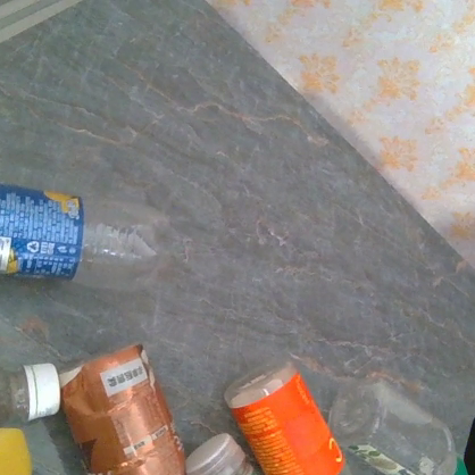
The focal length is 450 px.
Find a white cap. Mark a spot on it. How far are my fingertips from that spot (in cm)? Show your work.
Where the fingertips would meet: at (245, 439), depth ≈ 9.4 cm
White cap: at (42, 375), depth ≈ 24.9 cm
Forward = object depth - fingertip depth = 24.9 - 9.4 = 15.5 cm
Right of the fingertips ≈ -11.2 cm
Down from the fingertips ≈ 2.2 cm
Straight-line distance = √(forward² + right² + down²) = √(15.5² + (-11.2)² + 2.2²) = 19.2 cm
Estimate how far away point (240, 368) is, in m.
0.374
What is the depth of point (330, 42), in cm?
51.0
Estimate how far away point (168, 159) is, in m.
0.414
